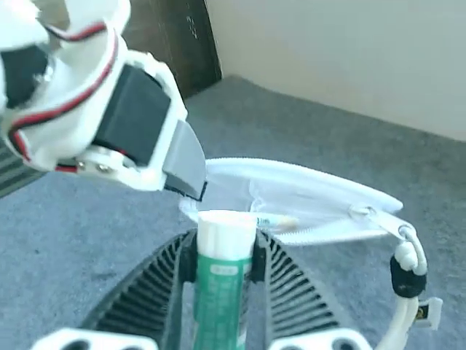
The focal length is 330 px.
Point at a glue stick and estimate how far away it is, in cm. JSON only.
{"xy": [226, 231], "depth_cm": 10.7}
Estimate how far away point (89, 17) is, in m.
0.12
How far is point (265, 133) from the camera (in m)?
0.54
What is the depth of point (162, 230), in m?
0.41
